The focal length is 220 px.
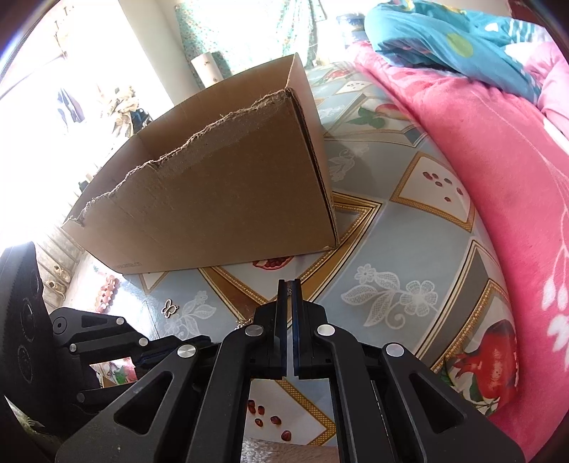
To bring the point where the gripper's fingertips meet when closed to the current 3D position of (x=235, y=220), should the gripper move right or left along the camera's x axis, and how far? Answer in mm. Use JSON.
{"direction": "left", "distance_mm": 36}

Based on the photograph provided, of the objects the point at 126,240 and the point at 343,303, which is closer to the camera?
the point at 343,303

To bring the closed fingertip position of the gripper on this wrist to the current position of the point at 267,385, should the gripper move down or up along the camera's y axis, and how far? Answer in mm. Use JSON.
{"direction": "down", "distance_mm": 59}

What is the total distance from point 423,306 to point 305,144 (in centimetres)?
10.5

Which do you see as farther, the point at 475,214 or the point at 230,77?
the point at 230,77

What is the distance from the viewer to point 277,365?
0.227 ft

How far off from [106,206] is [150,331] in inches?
4.91

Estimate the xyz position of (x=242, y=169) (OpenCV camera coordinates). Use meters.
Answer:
(-0.024, -0.032, 0.103)

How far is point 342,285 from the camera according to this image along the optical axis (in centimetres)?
14.0

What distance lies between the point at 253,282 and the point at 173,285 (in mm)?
93

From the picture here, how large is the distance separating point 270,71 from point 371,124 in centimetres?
14.6

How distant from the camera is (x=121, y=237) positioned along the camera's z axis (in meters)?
0.157

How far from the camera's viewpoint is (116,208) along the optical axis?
0.406 ft

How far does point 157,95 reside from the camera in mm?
1332

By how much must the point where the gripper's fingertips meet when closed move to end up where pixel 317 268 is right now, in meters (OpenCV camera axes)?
(0.018, -0.012, 0.027)

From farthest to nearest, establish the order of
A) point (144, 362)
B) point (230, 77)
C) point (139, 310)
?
point (230, 77), point (139, 310), point (144, 362)

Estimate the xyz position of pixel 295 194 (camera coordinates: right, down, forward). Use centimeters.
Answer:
(0.2, -2.1, 11.7)

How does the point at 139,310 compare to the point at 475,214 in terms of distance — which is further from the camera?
the point at 139,310

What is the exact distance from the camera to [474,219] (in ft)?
0.381

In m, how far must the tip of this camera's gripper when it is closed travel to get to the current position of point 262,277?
0.045

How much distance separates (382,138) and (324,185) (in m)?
0.138

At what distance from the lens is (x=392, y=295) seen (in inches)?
4.59

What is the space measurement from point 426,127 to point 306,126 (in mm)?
222

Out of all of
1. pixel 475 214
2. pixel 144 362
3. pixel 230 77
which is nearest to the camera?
pixel 144 362

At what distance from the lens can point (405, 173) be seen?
0.522 feet

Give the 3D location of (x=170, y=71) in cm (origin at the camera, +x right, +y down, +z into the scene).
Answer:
(-106.9, -144.7, 131.6)

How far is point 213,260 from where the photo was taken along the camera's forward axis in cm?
17.9
